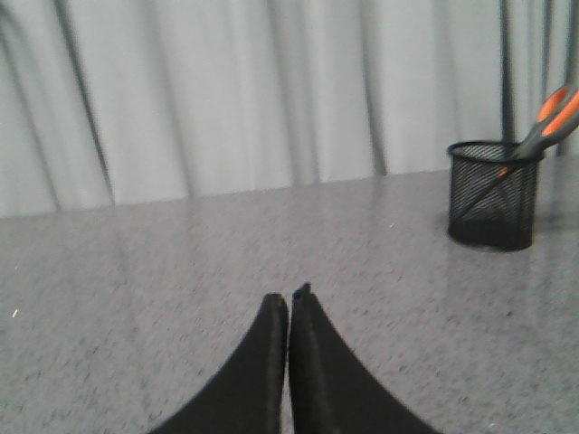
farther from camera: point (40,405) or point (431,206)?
Point (431,206)
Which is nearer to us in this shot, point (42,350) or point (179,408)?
Point (179,408)
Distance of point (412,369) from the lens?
Around 28.9 cm
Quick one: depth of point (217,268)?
Around 43.7 cm
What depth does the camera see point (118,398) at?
Around 28.1 cm
